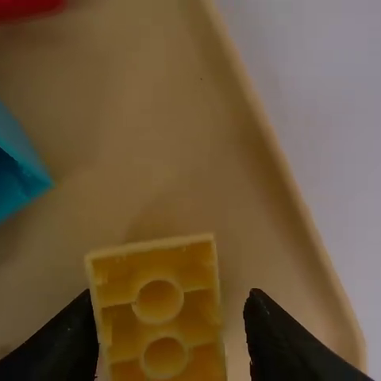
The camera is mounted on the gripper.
Compared with the jaws, the tan tray at x=283, y=167 is off to the right.
The approach depth from the fingertips to the tan tray at x=283, y=167 is about 1 in.
In the wrist camera image, pointing straight at the tan tray at x=283, y=167 requires the gripper to move up.
